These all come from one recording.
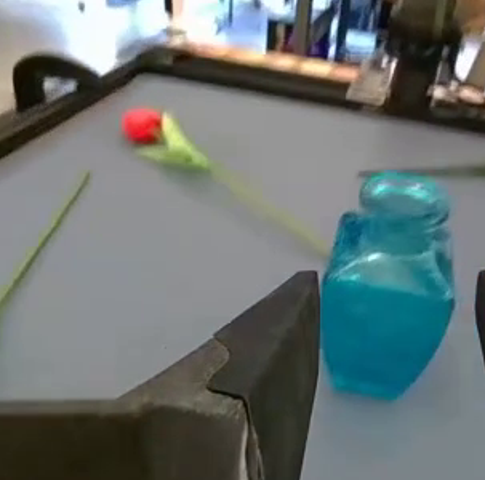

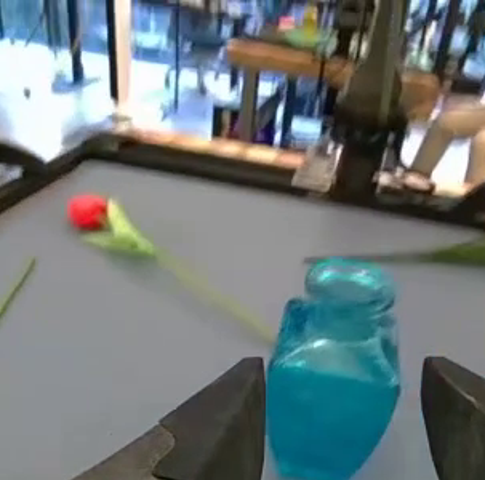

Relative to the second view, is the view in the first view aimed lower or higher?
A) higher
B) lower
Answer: B
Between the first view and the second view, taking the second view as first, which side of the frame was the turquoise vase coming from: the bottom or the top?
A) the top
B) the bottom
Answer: B
